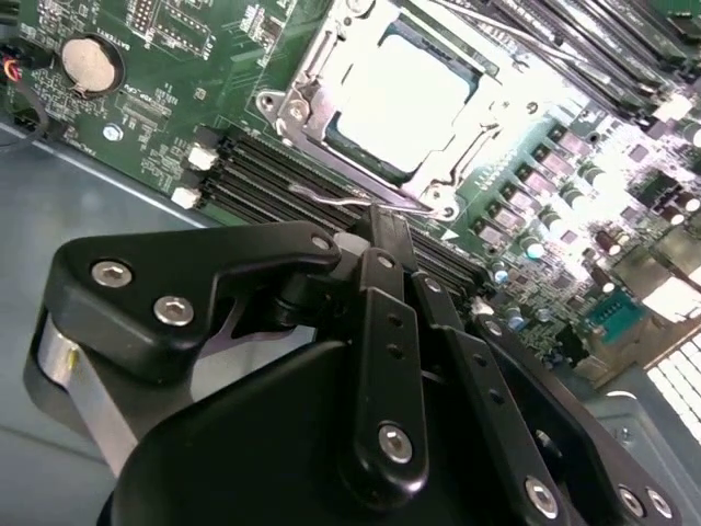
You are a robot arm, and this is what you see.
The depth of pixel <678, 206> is 19.5 cm.
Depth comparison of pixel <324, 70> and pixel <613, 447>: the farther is pixel <324, 70>.
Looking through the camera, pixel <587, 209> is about 20.3 cm away.
